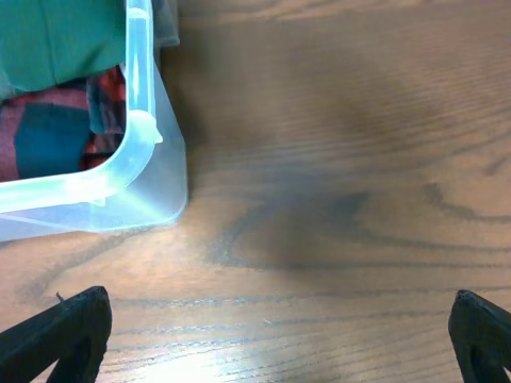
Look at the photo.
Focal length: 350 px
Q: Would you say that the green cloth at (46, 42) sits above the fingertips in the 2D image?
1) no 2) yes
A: 2
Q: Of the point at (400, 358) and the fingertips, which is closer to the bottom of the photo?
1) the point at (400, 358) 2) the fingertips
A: 1
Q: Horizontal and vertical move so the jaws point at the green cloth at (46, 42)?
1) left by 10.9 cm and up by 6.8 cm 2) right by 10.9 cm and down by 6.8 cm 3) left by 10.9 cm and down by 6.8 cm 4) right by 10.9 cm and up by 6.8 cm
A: 1
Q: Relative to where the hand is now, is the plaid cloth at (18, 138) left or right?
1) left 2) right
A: 1
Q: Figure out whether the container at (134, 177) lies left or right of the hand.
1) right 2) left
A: 2
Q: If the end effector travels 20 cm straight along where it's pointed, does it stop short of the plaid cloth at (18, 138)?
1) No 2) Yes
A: 1
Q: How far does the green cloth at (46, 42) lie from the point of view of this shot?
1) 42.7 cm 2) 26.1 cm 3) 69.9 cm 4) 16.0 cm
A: 4
